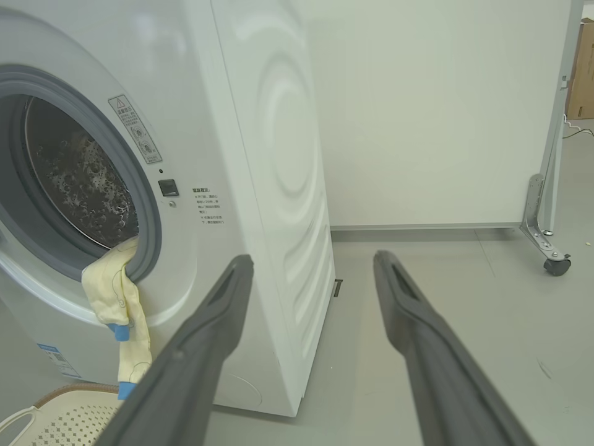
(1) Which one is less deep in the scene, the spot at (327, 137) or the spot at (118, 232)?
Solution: The spot at (118, 232)
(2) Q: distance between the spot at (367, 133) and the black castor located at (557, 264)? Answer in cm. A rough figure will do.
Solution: 65 centimeters
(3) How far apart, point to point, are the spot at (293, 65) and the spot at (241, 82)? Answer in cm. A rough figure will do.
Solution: 20 centimeters
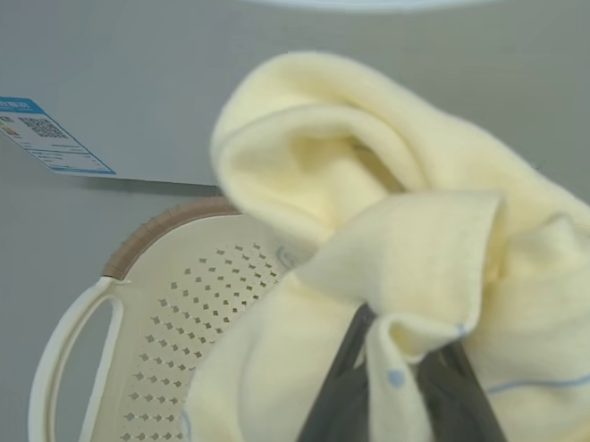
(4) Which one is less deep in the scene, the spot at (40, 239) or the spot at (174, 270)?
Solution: The spot at (174, 270)
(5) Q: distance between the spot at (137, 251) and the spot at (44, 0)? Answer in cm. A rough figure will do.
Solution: 14 centimeters
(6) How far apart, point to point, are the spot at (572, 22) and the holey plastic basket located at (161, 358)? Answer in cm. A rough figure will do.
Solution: 33 centimeters
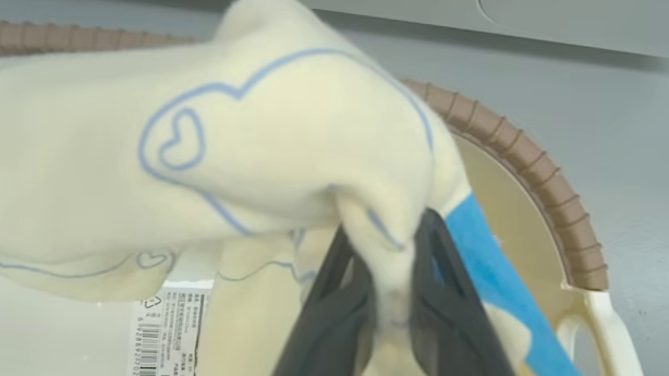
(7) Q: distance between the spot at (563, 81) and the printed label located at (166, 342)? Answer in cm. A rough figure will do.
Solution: 29 centimeters
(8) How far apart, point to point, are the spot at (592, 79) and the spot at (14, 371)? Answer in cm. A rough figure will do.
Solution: 38 centimeters
